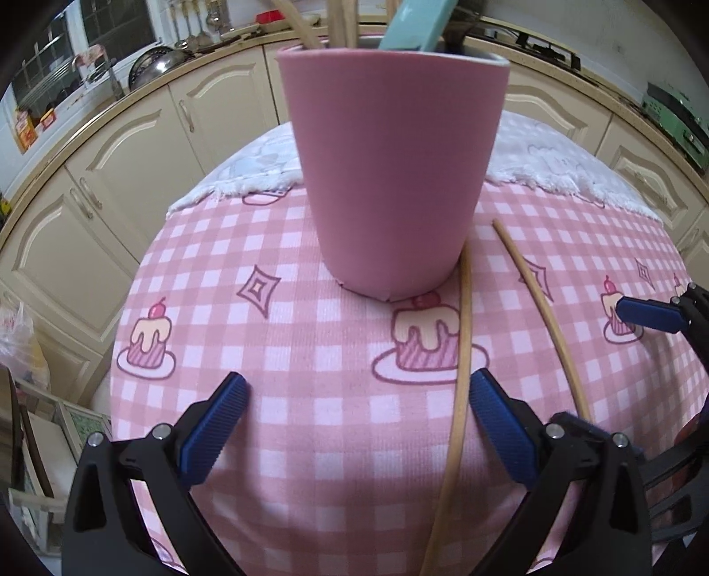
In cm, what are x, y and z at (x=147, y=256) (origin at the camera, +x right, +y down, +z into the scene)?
(-16.1, -3.1, 16.2)

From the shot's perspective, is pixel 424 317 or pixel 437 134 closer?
pixel 437 134

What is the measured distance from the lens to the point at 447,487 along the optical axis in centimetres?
8.9

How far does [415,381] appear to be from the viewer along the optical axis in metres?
0.114

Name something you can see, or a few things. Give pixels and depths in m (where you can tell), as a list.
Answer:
- pink cup (394, 173): 0.074 m
- pink checked tablecloth (274, 354): 0.123 m
- teal utensil (417, 25)

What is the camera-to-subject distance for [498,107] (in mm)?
60

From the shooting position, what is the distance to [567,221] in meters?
0.163

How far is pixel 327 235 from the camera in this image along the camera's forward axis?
116mm

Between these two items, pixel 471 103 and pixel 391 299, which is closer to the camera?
pixel 471 103

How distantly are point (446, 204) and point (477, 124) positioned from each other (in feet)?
0.103

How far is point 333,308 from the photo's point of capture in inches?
5.28

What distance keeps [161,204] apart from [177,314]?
96.8 centimetres

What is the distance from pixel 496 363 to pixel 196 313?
160 mm

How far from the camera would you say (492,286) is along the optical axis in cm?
13.7

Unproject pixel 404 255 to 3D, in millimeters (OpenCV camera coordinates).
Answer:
(19, -16, 108)

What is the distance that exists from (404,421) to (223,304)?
0.110 meters

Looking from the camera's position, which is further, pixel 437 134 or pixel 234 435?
pixel 234 435

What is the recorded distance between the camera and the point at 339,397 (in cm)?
11.2
